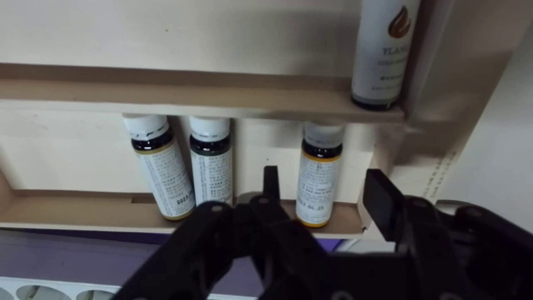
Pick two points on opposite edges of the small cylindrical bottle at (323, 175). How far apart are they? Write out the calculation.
True size ≈ 2.2 cm
Opposite edges: (299, 173), (337, 177)
Size in the image = √((337 - 299)² + (177 - 173)²) = 38 px
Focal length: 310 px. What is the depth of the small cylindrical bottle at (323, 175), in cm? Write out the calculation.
Distance from the camera = focal length · true size / size in the image = 310 · 2.2 / 38 = 17.9 cm
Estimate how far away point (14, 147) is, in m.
0.190
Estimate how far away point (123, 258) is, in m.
0.236
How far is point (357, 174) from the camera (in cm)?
20.6
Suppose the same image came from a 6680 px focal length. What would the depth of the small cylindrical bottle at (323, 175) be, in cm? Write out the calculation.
Distance from the camera = focal length · true size / size in the image = 6680 · 2.2 / 38 = 386.7 cm
